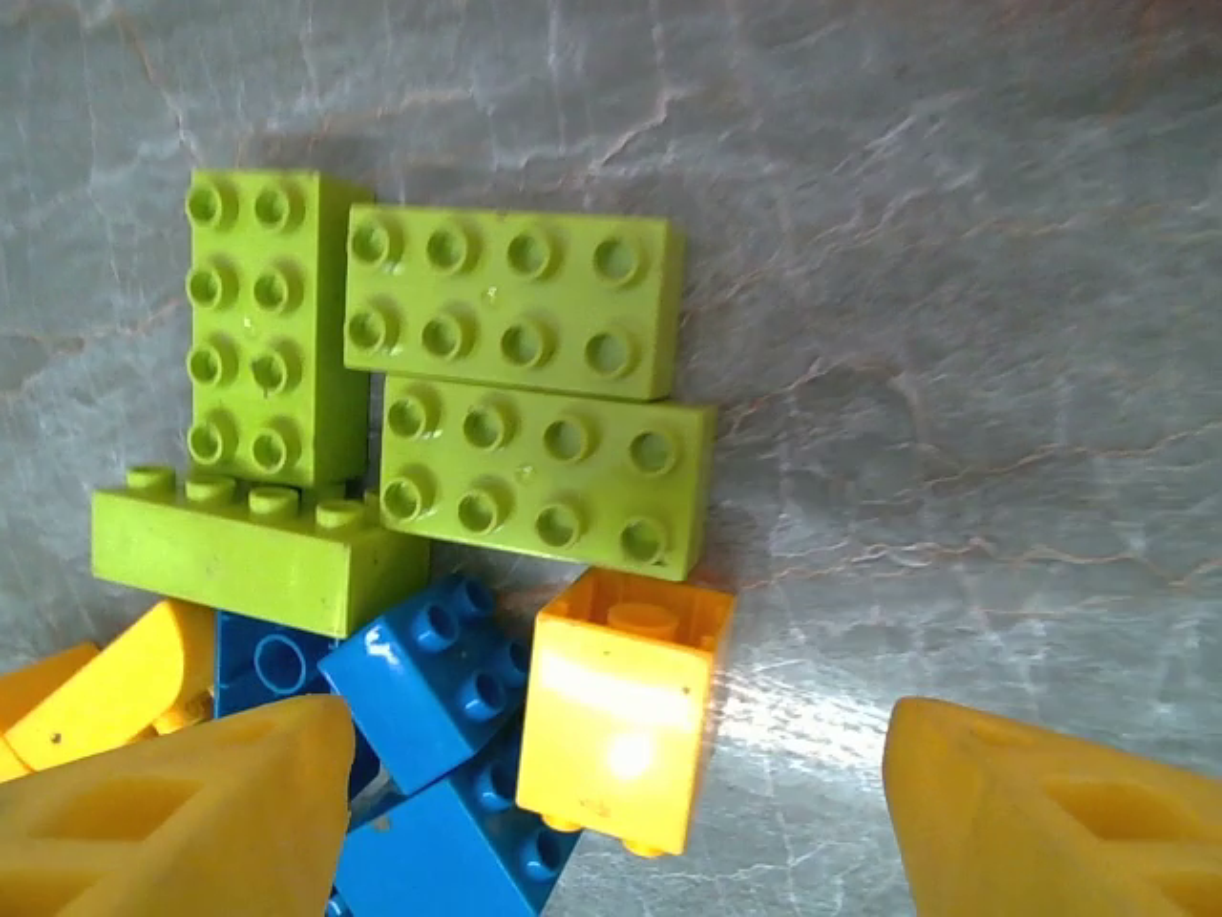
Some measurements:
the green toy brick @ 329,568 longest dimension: 7 cm.
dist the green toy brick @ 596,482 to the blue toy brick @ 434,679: 5 cm.
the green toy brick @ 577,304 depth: 13 cm.
